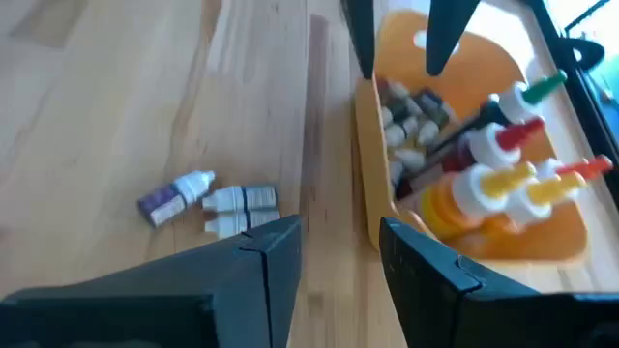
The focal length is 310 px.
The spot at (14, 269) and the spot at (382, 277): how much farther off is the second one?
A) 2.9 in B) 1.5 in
A)
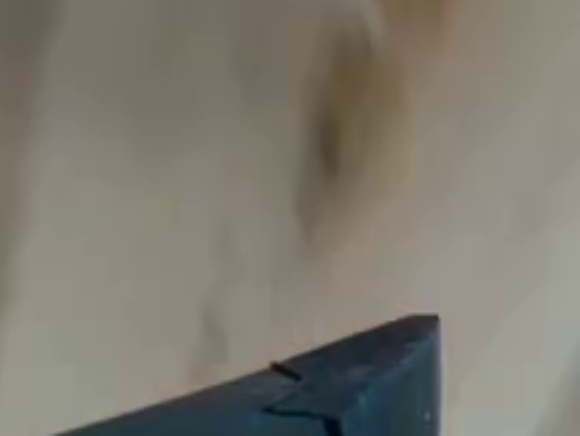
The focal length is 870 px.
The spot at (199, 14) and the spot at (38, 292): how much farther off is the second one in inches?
0.9 in
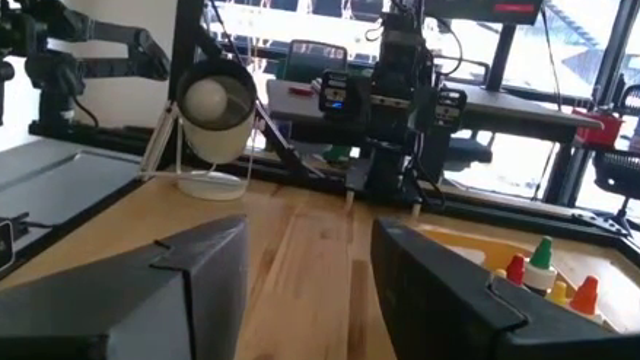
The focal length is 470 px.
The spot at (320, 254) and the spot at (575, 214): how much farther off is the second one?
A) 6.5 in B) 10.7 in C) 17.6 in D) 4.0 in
B)
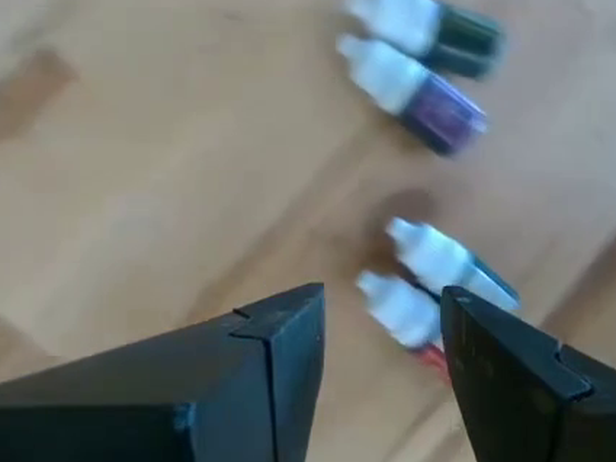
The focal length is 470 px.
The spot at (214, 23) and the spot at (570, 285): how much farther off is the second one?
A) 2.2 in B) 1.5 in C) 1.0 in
C)
